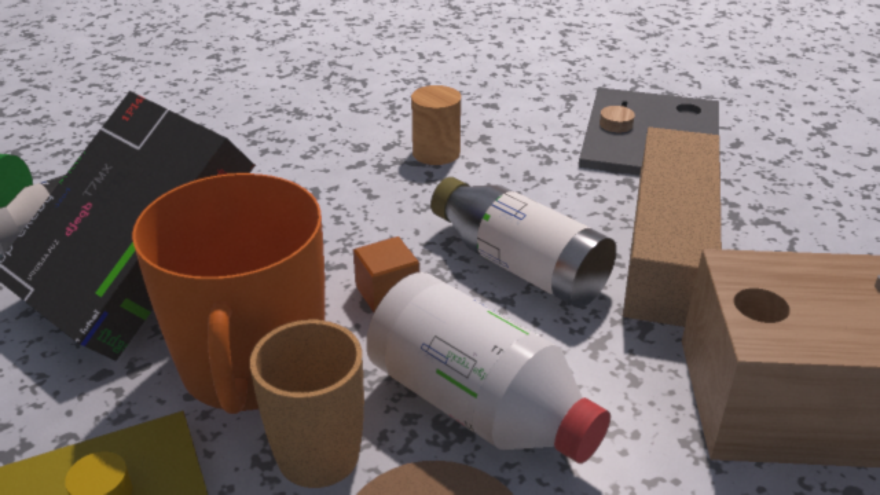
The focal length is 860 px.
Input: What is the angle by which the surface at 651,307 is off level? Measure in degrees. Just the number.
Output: 90
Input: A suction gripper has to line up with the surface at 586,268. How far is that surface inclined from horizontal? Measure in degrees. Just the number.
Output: 89
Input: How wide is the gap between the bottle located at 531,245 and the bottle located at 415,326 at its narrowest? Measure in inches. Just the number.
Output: 2.5
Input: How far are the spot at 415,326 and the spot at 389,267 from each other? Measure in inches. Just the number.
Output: 3.4
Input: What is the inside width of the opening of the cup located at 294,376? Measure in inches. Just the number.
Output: 1.9
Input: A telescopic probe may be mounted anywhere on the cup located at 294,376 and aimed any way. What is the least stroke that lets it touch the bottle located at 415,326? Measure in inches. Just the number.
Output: 1.1
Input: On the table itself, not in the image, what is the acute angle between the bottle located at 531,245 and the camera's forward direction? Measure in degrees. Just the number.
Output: 47
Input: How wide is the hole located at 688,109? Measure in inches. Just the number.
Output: 0.9
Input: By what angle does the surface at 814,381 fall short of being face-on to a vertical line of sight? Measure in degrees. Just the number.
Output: 90
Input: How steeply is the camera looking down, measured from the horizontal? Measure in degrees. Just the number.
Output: 36
